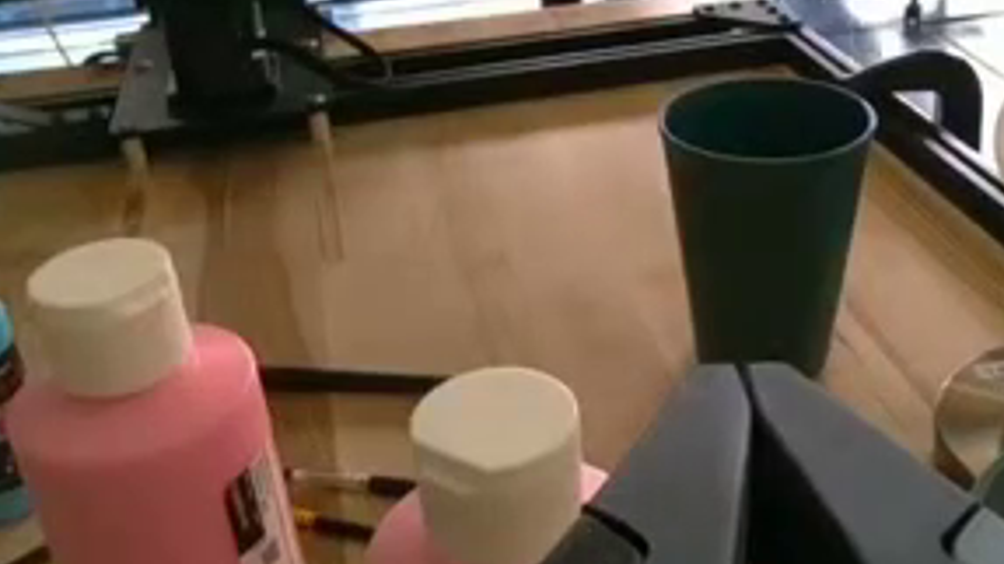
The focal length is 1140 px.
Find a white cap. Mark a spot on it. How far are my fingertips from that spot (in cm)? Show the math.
Where the fingertips would meet: at (762, 402), depth ≈ 10.9 cm
White cap: at (495, 418), depth ≈ 17.7 cm
Forward = object depth − fingertip depth = 17.7 − 10.9 = 6.8 cm
Right of the fingertips ≈ -3.5 cm
Down from the fingertips ≈ 1.4 cm
Distance = √(forward² + right² + down²) = √(6.8² + (-3.5)² + 1.4²) = 7.8 cm
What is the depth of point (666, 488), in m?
0.076
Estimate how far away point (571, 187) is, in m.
0.619
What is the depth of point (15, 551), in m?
0.382
